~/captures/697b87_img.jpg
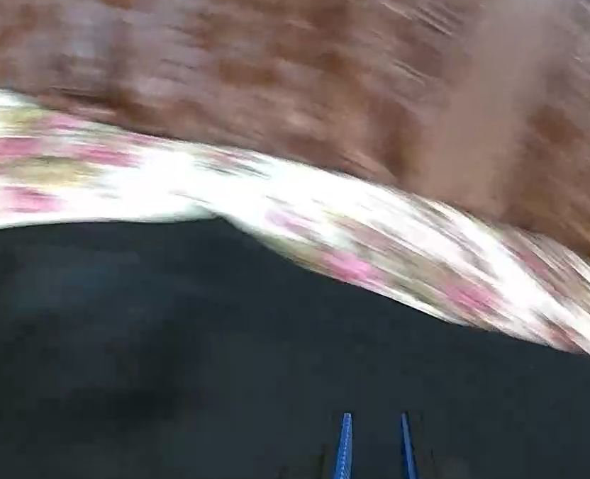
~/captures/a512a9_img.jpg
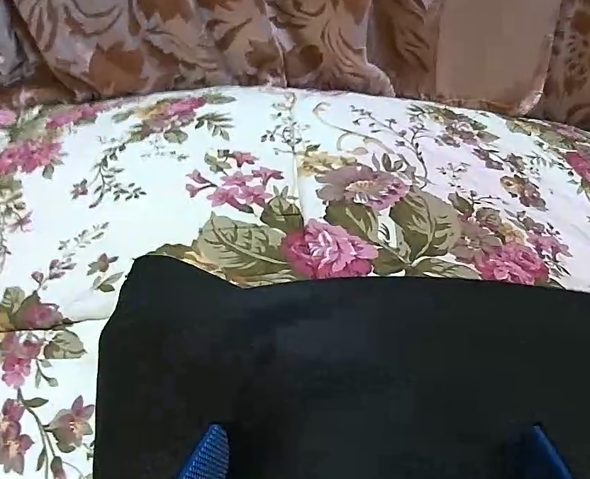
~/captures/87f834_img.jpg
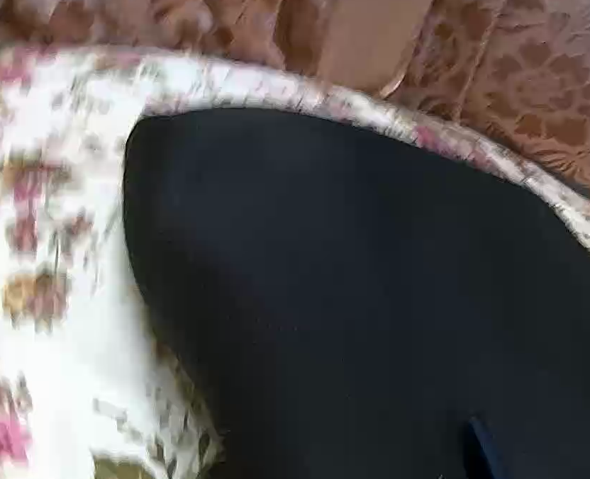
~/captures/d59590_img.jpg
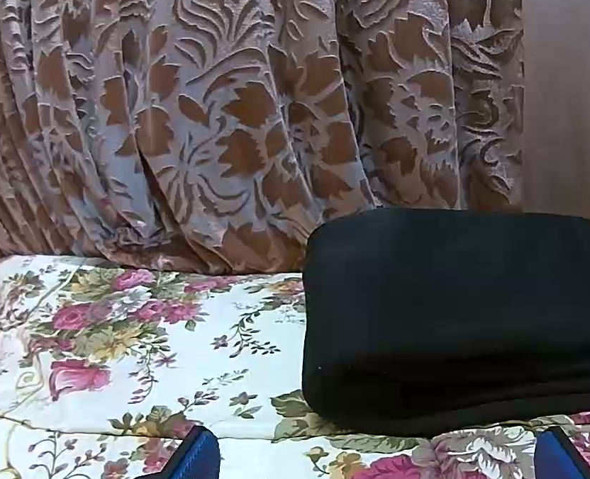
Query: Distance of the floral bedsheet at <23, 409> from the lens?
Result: The depth is 9.9 inches.
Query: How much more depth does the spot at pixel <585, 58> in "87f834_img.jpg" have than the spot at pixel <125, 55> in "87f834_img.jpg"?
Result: 3.7 inches, approximately.
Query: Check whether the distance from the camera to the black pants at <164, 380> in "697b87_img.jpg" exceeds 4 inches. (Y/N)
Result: Y
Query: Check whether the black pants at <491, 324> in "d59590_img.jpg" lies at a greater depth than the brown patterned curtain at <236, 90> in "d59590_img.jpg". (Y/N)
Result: N
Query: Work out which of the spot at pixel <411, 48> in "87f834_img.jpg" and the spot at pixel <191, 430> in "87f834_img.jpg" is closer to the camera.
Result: The spot at pixel <191, 430> in "87f834_img.jpg", I think.
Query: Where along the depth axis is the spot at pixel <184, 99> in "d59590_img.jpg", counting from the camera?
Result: About 17.1 inches from the camera.
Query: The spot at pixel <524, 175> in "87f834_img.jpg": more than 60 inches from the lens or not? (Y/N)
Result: N
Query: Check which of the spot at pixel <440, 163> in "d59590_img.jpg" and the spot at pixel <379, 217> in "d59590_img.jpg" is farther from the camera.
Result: The more distant is the spot at pixel <440, 163> in "d59590_img.jpg".
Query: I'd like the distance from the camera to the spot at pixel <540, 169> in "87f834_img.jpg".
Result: The depth is 26.5 inches.
